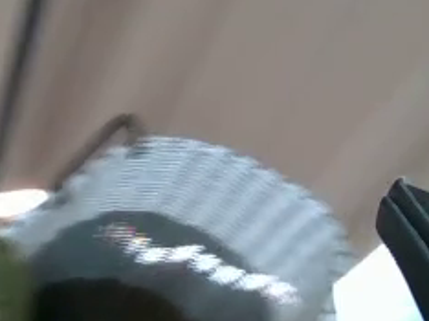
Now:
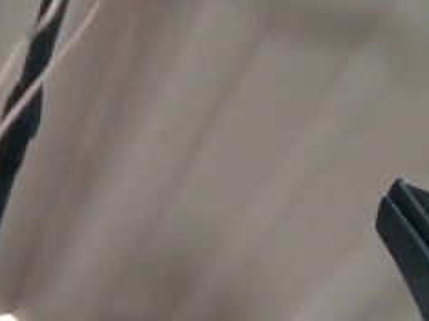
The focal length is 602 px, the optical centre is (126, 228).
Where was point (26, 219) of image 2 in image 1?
[64, 57]
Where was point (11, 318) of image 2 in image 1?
[35, 190]
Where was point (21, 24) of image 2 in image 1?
out of view
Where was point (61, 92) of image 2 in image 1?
out of view
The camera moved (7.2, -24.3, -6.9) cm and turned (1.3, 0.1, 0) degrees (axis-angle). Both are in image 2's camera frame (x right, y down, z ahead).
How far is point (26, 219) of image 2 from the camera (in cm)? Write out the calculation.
Match in image 1: (64, 57)
Lens distortion: small
Corrected for the turn = (64, 57) rotated by (-1.3, -0.1, 0) degrees = (63, 72)
Parallax in y = 72 - 219 = -147 px
Pixels from centre = 72 - 228 = -156 px
Depth = (focal length * move down - pixels from centre * move ahead) / parallax = (602 * (-24.3) - (-156) * (-6.9)) / (-147) = (-14628.6 - 1076.4) / (-147) = -15705 / (-147) = 106.8 cm
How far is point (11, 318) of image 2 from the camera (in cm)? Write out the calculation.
Match in image 1: (35, 190)
Lens distortion: small
Corrected for the turn = (35, 190) rotated by (-1.3, -0.1, 0) degrees = (34, 204)
Parallax in y = 204 - 318 = -114 px
Pixels from centre = 204 - 228 = -24 px
Depth = (focal length * move down - pixels from centre * move ahead) / parallax = (602 * (-24.3) - (-24) * (-6.9)) / (-114) = (-14628.6 - 165.6) / (-114) = -14794.2 / (-114) = 129.8 cm
